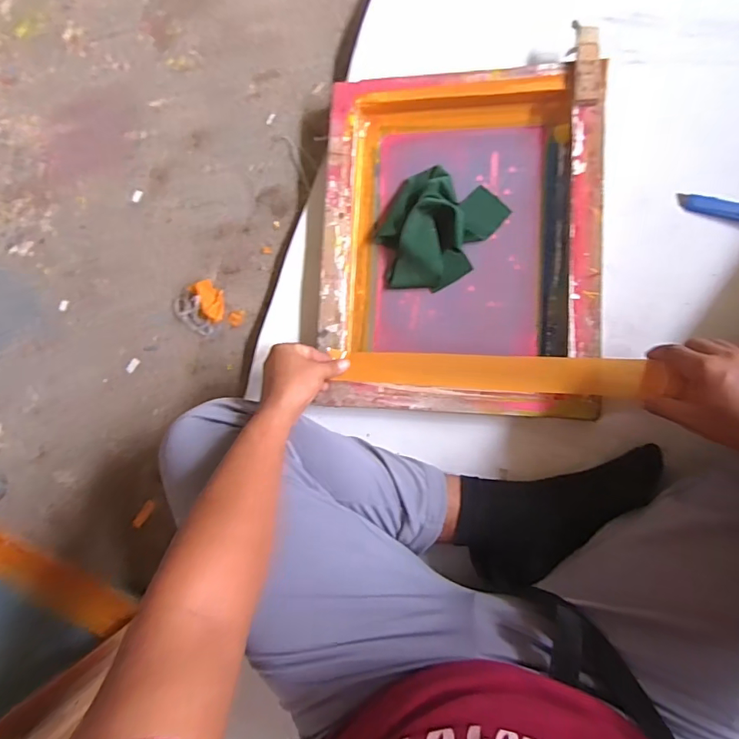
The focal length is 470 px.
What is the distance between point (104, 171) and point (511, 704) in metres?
0.930

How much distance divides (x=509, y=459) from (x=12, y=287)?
86.0 centimetres

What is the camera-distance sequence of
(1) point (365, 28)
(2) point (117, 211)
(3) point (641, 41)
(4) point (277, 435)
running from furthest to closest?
(2) point (117, 211) → (1) point (365, 28) → (3) point (641, 41) → (4) point (277, 435)

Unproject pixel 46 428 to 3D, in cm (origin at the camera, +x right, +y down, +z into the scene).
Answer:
(-52.6, 9.6, 77.2)

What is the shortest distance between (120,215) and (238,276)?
23.9 centimetres

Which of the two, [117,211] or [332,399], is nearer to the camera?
[332,399]

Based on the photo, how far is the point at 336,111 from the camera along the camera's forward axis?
69.0 cm

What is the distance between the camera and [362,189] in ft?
2.307

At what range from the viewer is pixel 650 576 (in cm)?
47.1

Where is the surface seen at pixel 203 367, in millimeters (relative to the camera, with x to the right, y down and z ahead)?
(-261, -3, 746)

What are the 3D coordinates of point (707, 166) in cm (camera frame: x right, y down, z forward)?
(43.3, -26.0, 60.6)

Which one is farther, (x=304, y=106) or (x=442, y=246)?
(x=304, y=106)

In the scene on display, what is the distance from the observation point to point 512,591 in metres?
0.602

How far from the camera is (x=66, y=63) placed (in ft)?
2.704

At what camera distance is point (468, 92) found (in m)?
0.667

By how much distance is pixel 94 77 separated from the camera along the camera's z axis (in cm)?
81.2

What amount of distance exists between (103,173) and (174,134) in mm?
141

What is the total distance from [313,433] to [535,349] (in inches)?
12.33

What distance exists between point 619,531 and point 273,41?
872 millimetres

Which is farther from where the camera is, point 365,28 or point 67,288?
point 67,288

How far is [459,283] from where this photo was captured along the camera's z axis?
665 mm

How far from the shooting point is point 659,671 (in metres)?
0.426

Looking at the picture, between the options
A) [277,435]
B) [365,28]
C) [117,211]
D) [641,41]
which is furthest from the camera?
[117,211]
